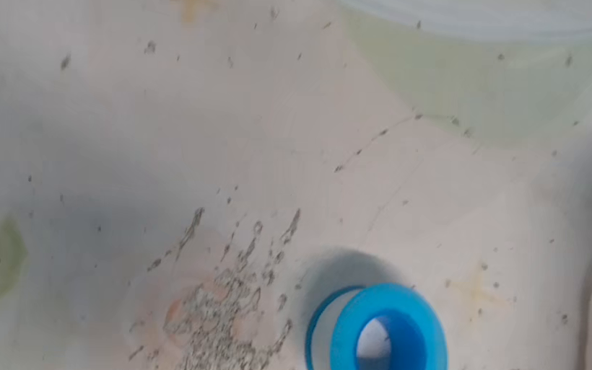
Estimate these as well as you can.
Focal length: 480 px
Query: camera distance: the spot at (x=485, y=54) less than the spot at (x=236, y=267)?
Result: no
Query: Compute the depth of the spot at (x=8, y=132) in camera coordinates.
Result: ~0.176 meters
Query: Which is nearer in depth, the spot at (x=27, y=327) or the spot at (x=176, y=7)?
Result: the spot at (x=27, y=327)
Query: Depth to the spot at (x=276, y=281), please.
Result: ~0.209 meters
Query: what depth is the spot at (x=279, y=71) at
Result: ~0.231 meters
